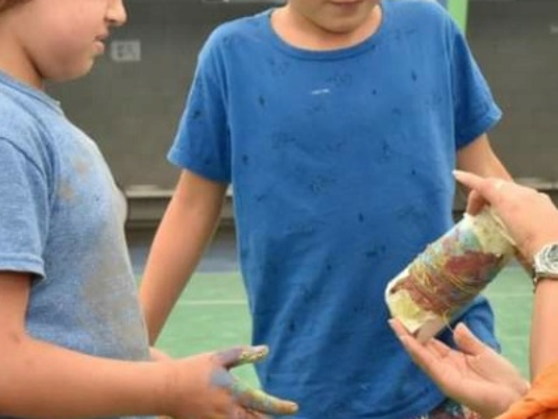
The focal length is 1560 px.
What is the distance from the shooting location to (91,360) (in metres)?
1.84

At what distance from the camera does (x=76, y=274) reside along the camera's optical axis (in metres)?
1.93

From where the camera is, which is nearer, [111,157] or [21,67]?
[21,67]

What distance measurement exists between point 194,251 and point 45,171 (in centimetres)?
77

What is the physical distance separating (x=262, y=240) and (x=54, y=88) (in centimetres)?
1384

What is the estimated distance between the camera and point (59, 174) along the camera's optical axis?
6.27 ft

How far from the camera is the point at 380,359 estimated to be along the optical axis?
2.44 meters

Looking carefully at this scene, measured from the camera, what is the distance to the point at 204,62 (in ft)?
8.32

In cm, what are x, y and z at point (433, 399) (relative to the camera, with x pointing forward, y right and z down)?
(246, 24, 30)

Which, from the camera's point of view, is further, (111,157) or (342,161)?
(111,157)

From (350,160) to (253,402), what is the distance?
0.60 metres

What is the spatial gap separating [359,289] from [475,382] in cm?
41

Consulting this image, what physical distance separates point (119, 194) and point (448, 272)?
442mm

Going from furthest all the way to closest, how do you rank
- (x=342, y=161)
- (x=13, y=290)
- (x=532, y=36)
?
(x=532, y=36) → (x=342, y=161) → (x=13, y=290)

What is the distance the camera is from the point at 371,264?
2416 mm

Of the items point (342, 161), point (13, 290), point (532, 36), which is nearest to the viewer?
point (13, 290)

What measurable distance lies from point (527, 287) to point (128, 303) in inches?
348

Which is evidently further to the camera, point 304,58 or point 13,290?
point 304,58

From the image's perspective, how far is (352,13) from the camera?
2.40 metres

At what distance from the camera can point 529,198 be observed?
2.01 m

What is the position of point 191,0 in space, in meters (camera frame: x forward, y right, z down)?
(16.24, -0.91, -2.16)

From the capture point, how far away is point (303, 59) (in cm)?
244

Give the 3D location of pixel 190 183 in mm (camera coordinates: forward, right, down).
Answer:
(2612, -146, -43)
